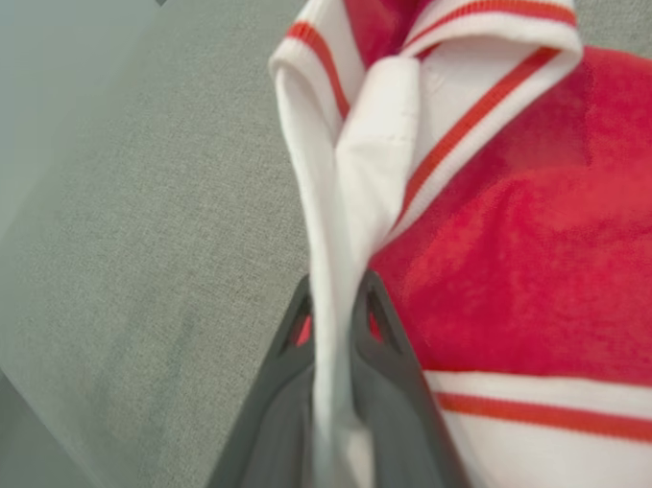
Between the point at [165, 114] and the point at [137, 292], the object deeper in the scene is the point at [165, 114].
Between the point at [98, 213] and the point at [177, 278], the object deeper in the scene is the point at [98, 213].
Between the point at [212, 13] and the point at [156, 177], the object deeper in the scene is the point at [212, 13].
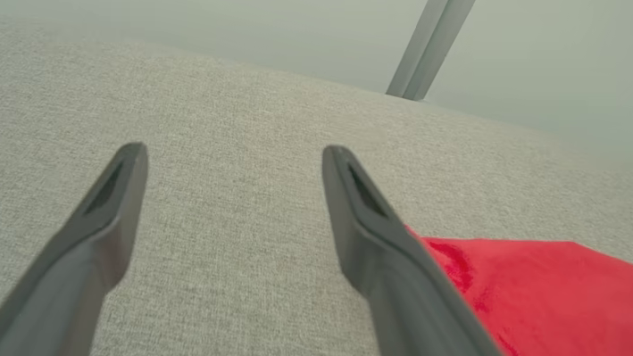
Between the point at [442, 5] and the point at [374, 166], the object deeper in the scene is the point at [442, 5].
Between the point at [467, 217] and the point at [494, 1], the object deeper in the scene is the point at [494, 1].
Between the point at [215, 144] and the point at [432, 305], the object deeper in the scene is the point at [215, 144].
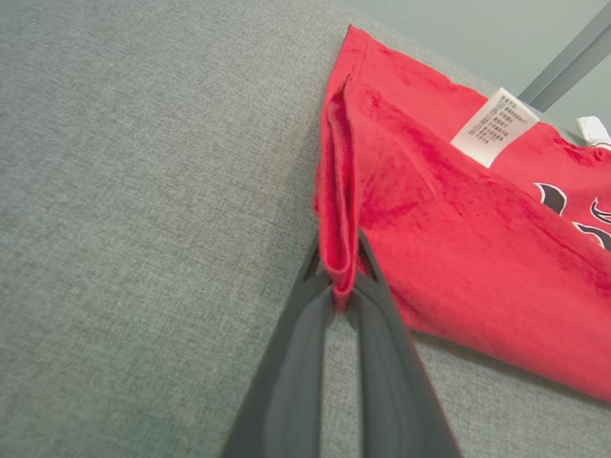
Between the point at [137, 53] and the point at [224, 248], the object deeper in the scene is the point at [137, 53].
Between the point at [256, 321] and the point at [314, 72], the object deeper in the scene is the point at [314, 72].
Between the point at [115, 188] and the point at [363, 46], the object deeper in the scene is the point at [363, 46].
